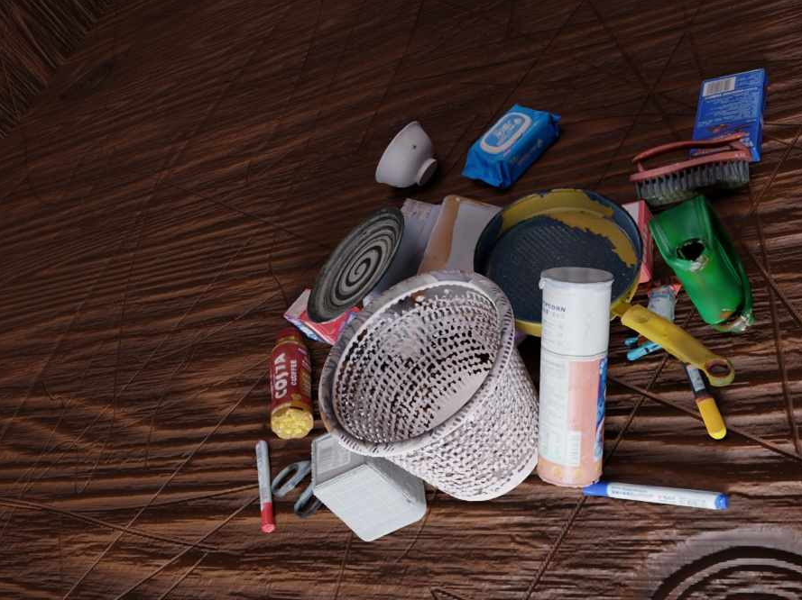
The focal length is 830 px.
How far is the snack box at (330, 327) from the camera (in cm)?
116.6
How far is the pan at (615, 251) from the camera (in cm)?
91.2
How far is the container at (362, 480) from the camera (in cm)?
94.8
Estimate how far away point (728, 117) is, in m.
1.08
